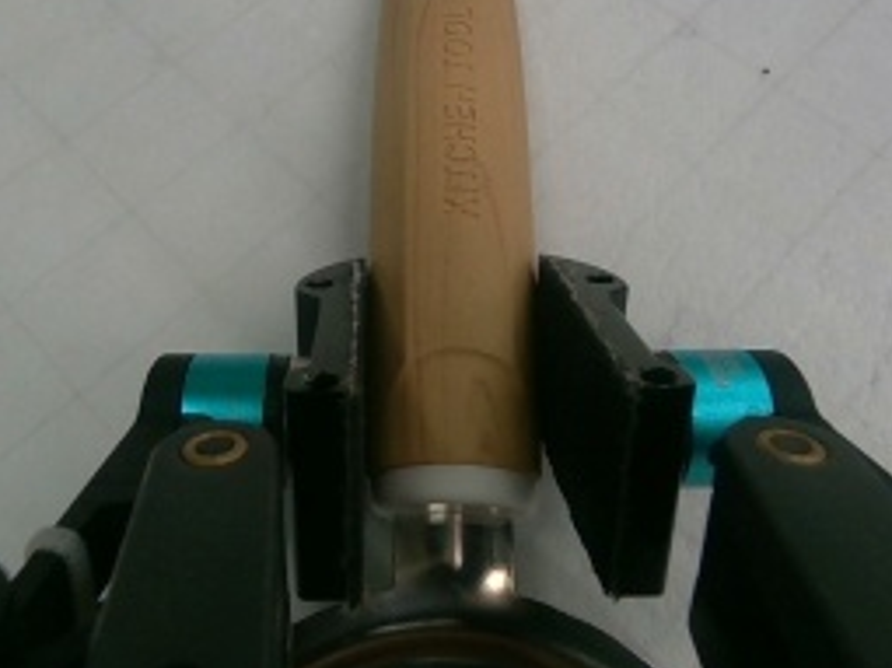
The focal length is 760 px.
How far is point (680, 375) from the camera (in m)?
0.068
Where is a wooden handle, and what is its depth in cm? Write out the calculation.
Pixel: (452, 215)
Edge pixels: (376, 178), (526, 175)
Span in pixels = sqrt((526 - 376)**2 + (178 - 175)**2) = 150 px
Real span ~ 1.9 cm
Distance = focal length * real span / span in pixels = 760 * 1.9 / 150 = 9.6 cm
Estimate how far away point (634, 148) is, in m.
0.126
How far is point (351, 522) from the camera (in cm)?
7.2
